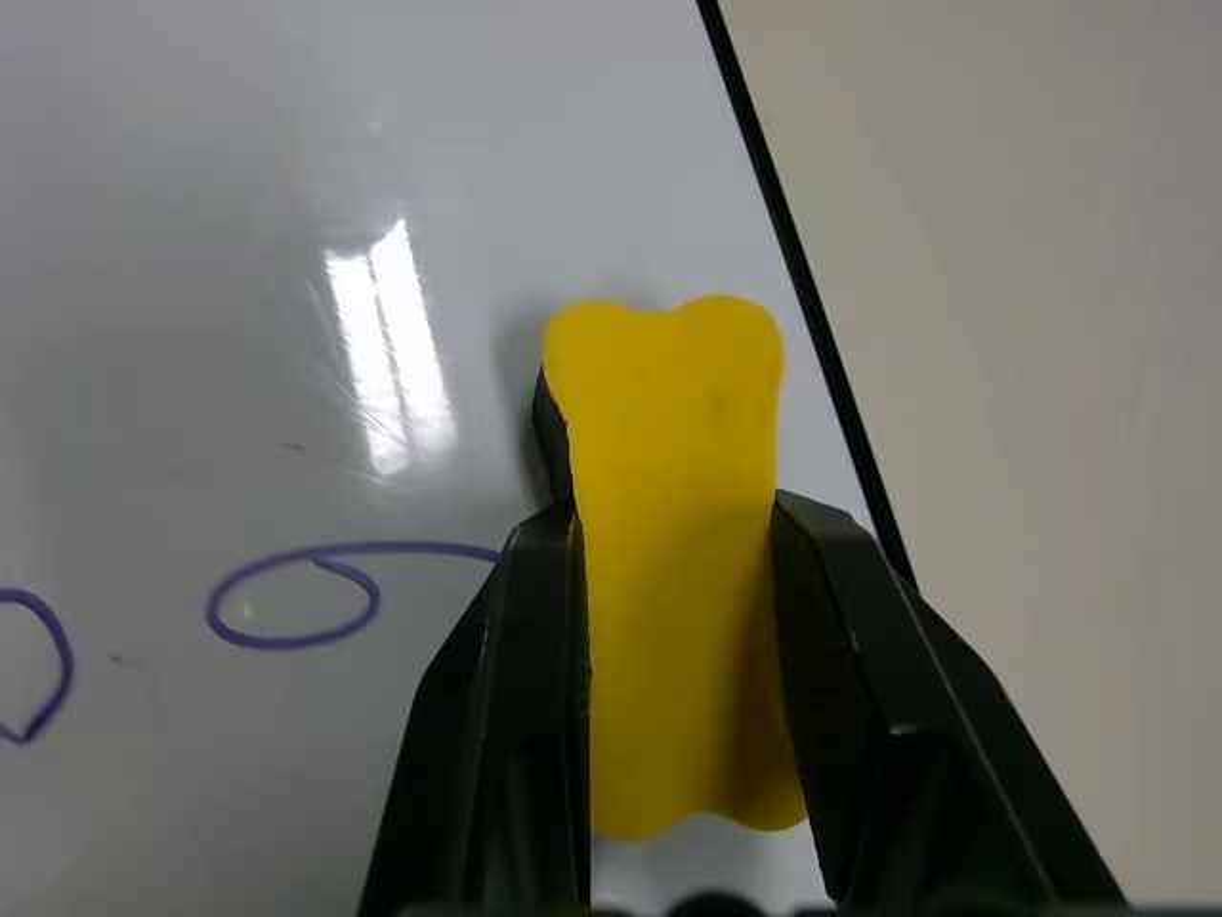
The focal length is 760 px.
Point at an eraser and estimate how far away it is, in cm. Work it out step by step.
Location: (669, 499)
Edge pixels: (661, 312), (684, 818)
Size in the image = √((684 - 661)² + (818 - 312)²) = 507 px
Physical size ≈ 6.2 cm
Depth = focal length · physical size / size in the image = 760 · 6.2 / 507 = 9.3 cm
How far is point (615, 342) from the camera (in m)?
0.097
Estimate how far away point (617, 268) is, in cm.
13.0
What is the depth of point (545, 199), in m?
0.131
